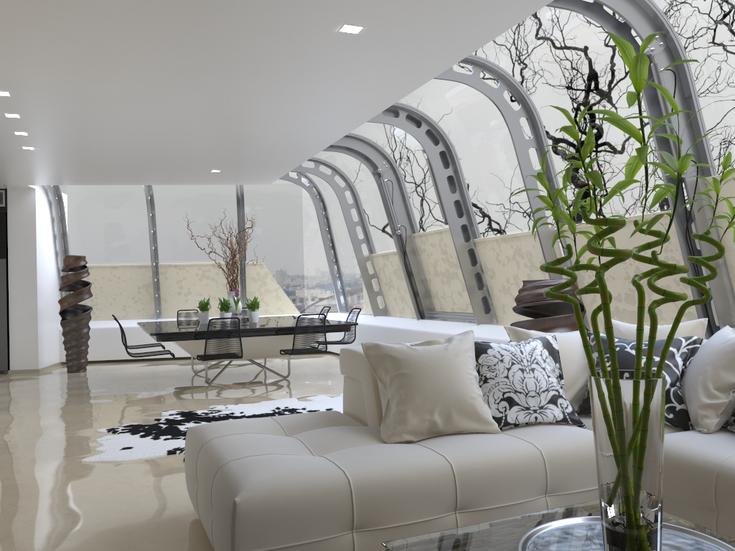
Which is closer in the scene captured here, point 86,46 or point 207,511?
point 207,511

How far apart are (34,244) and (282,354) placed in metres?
4.97

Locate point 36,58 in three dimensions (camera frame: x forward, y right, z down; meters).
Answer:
(4.55, -2.36, -1.55)

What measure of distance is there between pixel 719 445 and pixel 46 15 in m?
4.30

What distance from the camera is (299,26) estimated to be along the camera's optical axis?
4.11 m

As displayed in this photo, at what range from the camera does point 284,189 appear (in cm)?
1141

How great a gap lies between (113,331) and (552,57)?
8.79 m

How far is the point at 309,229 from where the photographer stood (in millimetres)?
11771

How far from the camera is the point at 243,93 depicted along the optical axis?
5.49m

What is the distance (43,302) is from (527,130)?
815 cm

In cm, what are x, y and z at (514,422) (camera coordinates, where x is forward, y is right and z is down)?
(315, 73, 73)

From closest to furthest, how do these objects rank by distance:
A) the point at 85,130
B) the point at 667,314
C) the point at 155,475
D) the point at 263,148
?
the point at 155,475 < the point at 667,314 < the point at 85,130 < the point at 263,148

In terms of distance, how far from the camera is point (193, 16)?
12.9ft

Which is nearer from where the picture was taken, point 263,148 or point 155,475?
point 155,475

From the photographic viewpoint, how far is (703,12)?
418 centimetres

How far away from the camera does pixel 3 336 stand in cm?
993

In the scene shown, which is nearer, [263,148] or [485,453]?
[485,453]

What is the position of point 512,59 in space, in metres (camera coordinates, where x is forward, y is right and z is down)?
(5.59, 1.28, -1.90)

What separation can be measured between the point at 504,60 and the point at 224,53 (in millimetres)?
2522

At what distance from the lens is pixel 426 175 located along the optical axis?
812cm

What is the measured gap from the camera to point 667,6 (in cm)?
431

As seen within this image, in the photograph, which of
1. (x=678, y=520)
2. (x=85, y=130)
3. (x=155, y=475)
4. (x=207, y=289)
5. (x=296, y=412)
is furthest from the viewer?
(x=207, y=289)

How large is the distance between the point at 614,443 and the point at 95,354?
10830 millimetres
